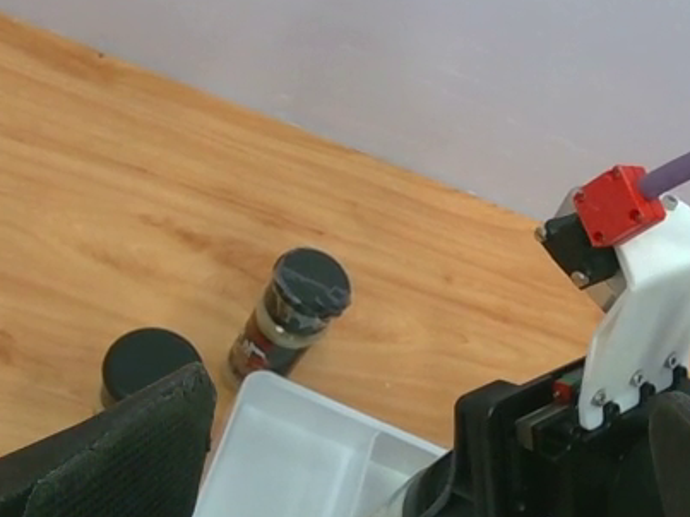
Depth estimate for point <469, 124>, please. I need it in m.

Around 0.571m.

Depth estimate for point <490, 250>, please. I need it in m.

Around 0.598m.

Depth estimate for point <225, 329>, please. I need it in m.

Around 0.465m.

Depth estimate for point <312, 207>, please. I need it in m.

Around 0.549m.

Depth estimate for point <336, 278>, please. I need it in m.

Around 0.382m.

